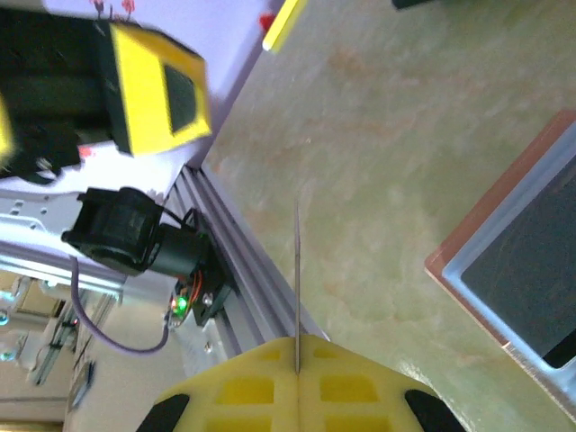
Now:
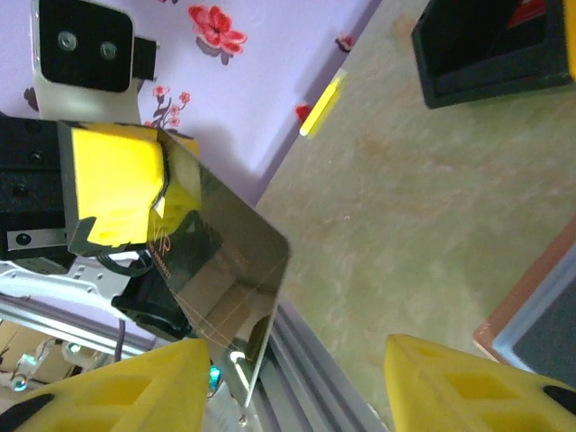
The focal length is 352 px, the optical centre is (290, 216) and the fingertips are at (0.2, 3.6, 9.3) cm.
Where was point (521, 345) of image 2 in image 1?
[470, 270]
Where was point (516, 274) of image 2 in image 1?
[473, 197]
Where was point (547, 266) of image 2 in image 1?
[506, 188]
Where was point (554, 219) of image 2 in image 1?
[520, 136]
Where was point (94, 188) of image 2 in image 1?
out of view
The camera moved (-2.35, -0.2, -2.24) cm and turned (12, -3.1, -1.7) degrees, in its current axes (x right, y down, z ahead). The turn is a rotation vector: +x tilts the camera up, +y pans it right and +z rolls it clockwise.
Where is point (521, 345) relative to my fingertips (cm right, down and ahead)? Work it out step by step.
Match in image 1: (470, 270)
Lens distortion: small, but the point shifts too little to triangulate reliably
Depth: about 17.9 cm
Right of the camera: about 11.9 cm
Down from the camera: about 6.6 cm
From the fingertips = (right, down, depth) - fingertips = (11.9, 6.6, 17.9) - (0.2, 3.6, 9.3) = (11.7, 3.0, 8.6) cm
If I closed now, would that point be between the fingertips? no
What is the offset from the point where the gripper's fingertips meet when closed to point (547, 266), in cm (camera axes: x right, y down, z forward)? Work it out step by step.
Match in image 1: (506, 188)
Lens distortion: small, but the point shifts too little to triangulate reliably
Depth: about 19.1 cm
Right of the camera: about 14.2 cm
Down from the camera: about 2.8 cm
From the fingertips = (right, down, depth) - fingertips = (14.2, 2.8, 19.1) - (0.2, 3.6, 9.3) = (14.0, -0.8, 9.8) cm
If I closed now, would that point be between the fingertips? no
